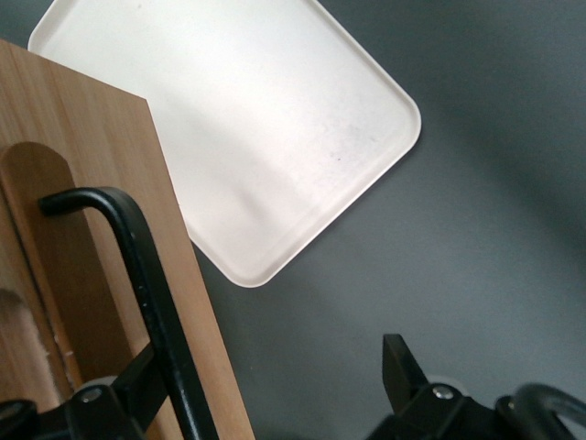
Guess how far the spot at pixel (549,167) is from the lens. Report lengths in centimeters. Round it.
34cm
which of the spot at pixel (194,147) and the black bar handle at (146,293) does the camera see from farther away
the spot at pixel (194,147)
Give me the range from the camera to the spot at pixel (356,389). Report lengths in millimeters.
408mm
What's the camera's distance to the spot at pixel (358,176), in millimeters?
373mm
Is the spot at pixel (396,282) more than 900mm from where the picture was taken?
no
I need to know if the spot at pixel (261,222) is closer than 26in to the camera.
yes
